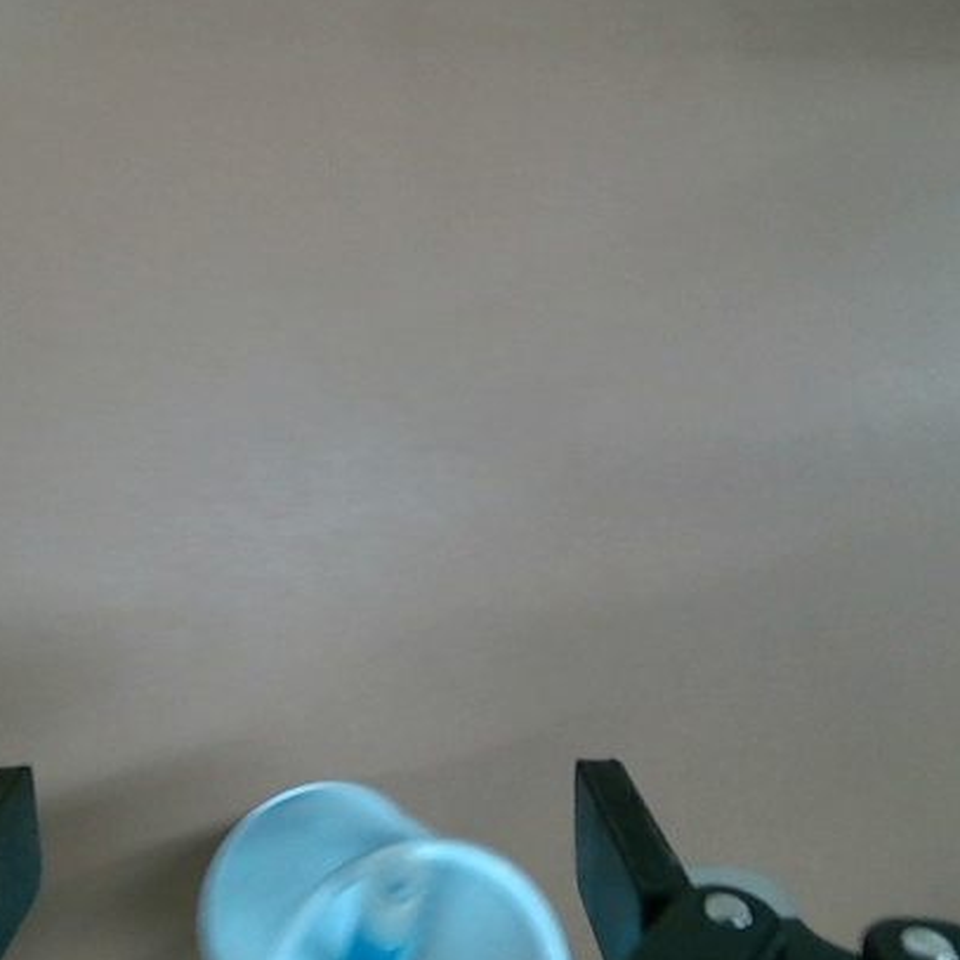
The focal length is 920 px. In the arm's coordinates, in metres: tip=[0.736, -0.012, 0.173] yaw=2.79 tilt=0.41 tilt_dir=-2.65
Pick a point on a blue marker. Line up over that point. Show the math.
Blue marker: at (378, 944)
Spot straight below the gripper: (199, 699)
Offset right in the image ~ 0.038 m
Offset up in the image ~ -0.058 m
Image right, in the arm's axes = (cos(yaw), sin(yaw)) = (cos(2.79), sin(2.79)) = (-0.939, 0.344)
Image up, in the arm's axes = (-sin(yaw), cos(yaw)) = (-0.344, -0.939)
Move = offset right * image right + offset up * image up = 0.038 * (-0.939, 0.344) + (-0.058) * (-0.344, -0.939) = (-0.016, 0.068) m
Goal = tip + move = (0.736, -0.012) + (-0.016, 0.068) = (0.720, 0.056) m
Length of the move = sqrt((-0.016)**2 + 0.068**2) = 0.070 m
Lined up to begin with (within 0.02 m)? 0.070 >= 0.02, so no
